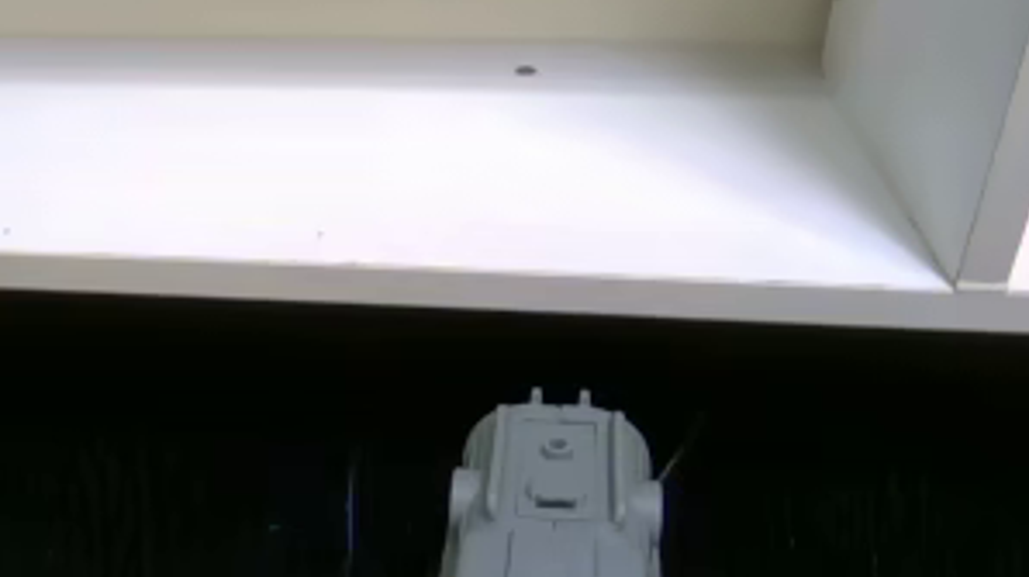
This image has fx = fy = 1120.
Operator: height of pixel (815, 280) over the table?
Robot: About 3.7 inches
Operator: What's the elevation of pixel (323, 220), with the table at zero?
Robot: About 3.7 inches
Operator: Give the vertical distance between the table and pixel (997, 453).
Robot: About 0.0 inches
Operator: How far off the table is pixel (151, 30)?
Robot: About 4.0 inches
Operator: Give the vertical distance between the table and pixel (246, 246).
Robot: About 3.7 inches
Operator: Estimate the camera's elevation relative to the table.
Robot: About 9.2 inches
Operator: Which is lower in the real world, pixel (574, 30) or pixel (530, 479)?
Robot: Pixel (530, 479)
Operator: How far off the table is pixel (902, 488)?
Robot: About 0.0 inches
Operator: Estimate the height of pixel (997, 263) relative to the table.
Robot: About 3.9 inches
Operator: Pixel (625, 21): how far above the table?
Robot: About 4.1 inches
